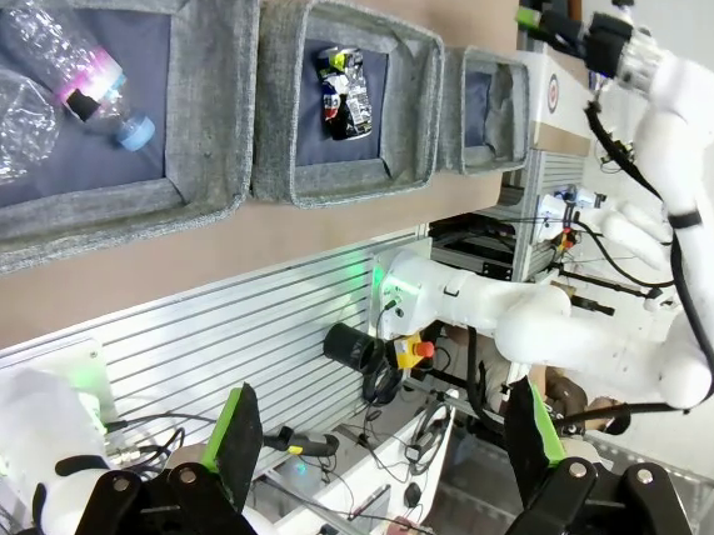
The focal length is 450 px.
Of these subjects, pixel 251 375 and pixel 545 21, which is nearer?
pixel 545 21

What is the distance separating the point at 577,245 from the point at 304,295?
232.8 centimetres

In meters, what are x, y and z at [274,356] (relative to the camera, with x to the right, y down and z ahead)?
(-0.151, 0.163, 0.810)

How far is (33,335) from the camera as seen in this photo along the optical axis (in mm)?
334

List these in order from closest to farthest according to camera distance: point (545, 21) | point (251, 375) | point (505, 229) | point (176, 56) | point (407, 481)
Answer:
point (176, 56) < point (545, 21) < point (251, 375) < point (407, 481) < point (505, 229)

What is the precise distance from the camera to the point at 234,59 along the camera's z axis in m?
0.356

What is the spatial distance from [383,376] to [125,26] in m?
0.948

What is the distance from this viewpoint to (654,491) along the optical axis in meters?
0.081

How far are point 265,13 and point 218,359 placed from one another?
0.523m

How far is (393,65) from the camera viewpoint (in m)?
0.612

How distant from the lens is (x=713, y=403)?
2690 mm

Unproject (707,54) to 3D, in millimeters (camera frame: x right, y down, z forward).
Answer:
(2576, -1593, 2350)

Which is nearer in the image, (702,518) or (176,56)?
(176,56)

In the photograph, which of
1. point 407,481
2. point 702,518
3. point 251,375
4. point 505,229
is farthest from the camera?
point 702,518

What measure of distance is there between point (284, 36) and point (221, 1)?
7.2cm

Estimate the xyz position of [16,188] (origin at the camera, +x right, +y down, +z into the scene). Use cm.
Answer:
(-27.7, -6.6, 29.3)

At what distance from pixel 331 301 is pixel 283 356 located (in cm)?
15.2

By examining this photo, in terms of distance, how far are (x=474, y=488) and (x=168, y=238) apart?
334.8 centimetres

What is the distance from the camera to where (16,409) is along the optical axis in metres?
0.402

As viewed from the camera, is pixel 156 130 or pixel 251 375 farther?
pixel 251 375

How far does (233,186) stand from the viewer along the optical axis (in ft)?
1.283

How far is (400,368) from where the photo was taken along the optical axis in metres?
1.096

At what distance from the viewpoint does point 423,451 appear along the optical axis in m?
1.211
